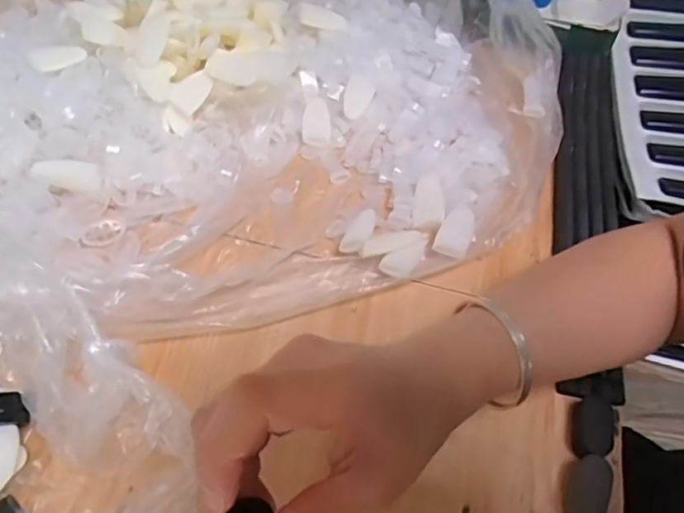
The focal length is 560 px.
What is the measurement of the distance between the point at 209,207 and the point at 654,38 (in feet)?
1.71

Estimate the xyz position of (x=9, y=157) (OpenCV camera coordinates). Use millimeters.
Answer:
(-250, -75, 407)

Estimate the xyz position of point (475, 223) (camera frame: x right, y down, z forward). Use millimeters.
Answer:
(99, -24, 426)

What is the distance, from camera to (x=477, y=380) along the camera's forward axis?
260 millimetres

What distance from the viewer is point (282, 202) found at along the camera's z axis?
0.43 m

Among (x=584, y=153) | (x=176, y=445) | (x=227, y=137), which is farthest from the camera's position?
(x=584, y=153)

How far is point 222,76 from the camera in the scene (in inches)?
17.36

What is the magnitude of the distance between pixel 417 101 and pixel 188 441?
1.107ft

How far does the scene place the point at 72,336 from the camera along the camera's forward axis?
1.089 feet

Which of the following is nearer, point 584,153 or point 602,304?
point 602,304

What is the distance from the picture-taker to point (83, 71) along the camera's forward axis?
0.44 metres

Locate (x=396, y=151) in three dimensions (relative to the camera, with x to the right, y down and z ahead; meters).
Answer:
(0.045, -0.086, 0.467)

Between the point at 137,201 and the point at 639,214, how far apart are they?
0.44 metres

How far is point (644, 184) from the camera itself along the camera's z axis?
0.51 m

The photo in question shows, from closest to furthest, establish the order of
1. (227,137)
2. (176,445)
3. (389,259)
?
(176,445)
(389,259)
(227,137)

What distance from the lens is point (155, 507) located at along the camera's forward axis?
30.2 cm

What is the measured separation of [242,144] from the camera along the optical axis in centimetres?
44.7

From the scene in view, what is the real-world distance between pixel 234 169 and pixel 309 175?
0.202ft

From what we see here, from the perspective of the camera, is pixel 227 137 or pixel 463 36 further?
pixel 463 36

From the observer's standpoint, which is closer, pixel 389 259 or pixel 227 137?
pixel 389 259

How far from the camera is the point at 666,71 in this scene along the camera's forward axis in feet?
1.97

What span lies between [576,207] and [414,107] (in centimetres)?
15.3

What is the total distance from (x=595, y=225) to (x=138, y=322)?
352 mm
